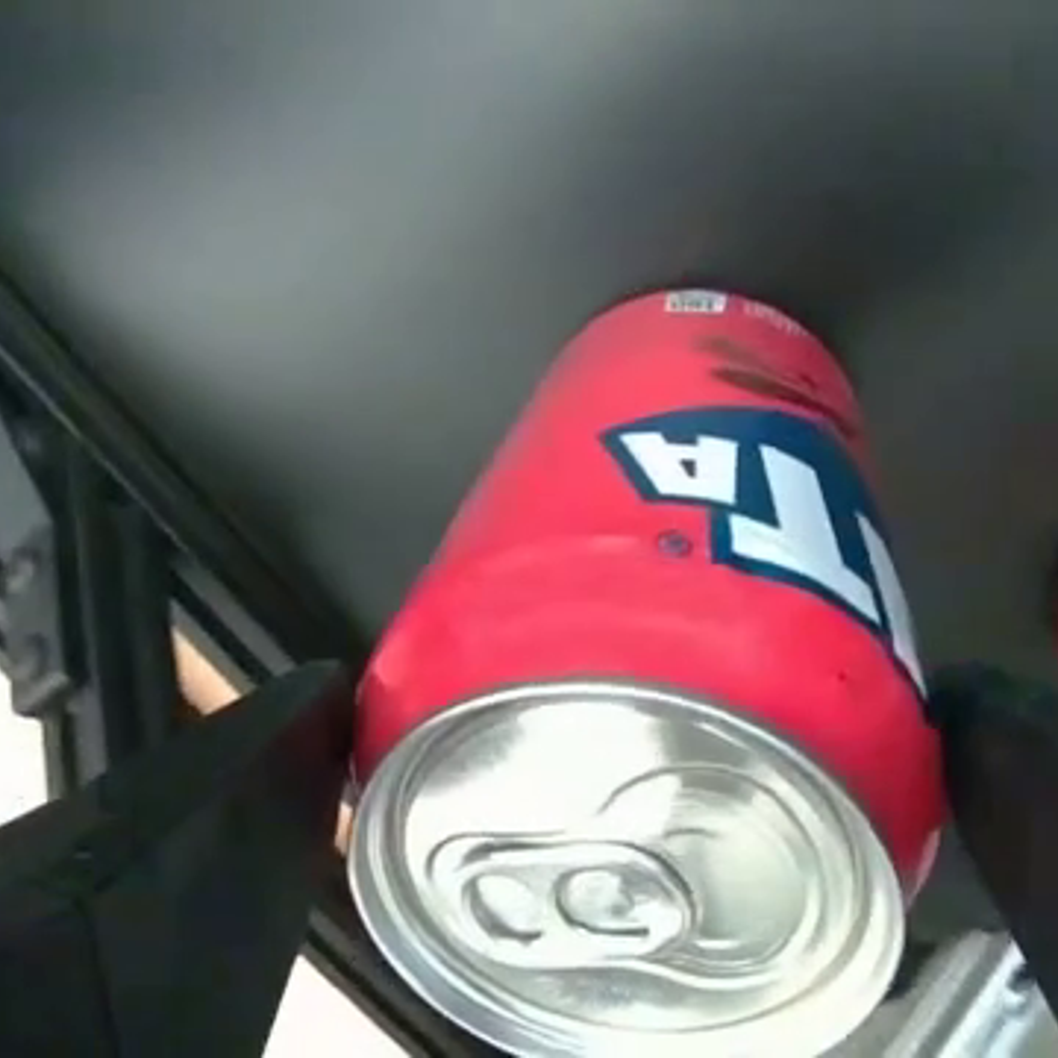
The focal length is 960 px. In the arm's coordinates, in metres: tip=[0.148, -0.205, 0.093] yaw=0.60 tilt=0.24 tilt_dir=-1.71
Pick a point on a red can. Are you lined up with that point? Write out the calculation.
Red can: pixel (662, 648)
Going straight down, the gripper lands at: (636, 703)
Error right in the image ~ 0.003 m
Error up in the image ~ 0.019 m
Image right, in the arm's axes = (cos(yaw), sin(yaw)) = (cos(0.60), sin(0.60)) = (0.825, 0.565)
Image up, in the arm's axes = (-sin(yaw), cos(yaw)) = (-0.565, 0.825)
Move = error right * image right + error up * image up = 0.003 * (0.825, 0.565) + 0.019 * (-0.565, 0.825) = (-0.008, 0.017) m
Goal = tip + move = (0.148, -0.205) + (-0.008, 0.017) = (0.140, -0.188) m
Length of the move = sqrt((-0.008)**2 + 0.017**2) = 0.019 m
Lined up (within 0.02 m)? 0.019 < 0.02, so yes
